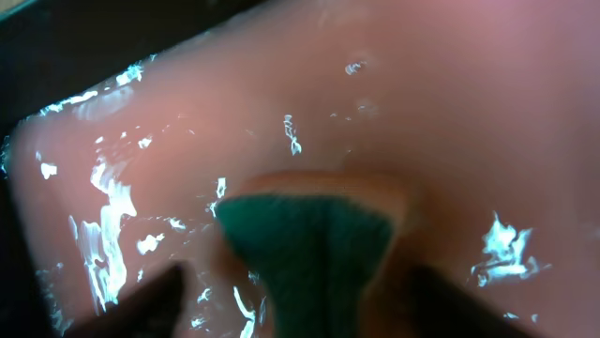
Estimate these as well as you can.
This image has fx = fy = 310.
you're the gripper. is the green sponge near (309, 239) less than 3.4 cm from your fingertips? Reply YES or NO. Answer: YES
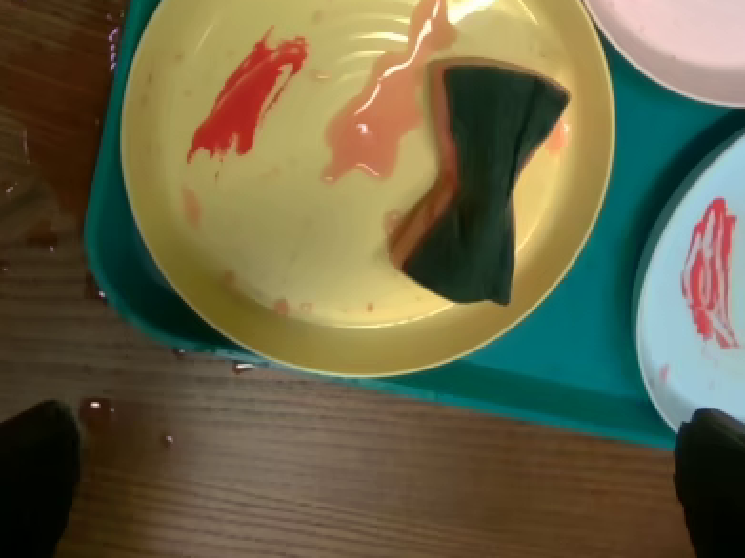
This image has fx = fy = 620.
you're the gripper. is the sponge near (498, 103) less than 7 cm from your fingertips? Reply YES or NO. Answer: NO
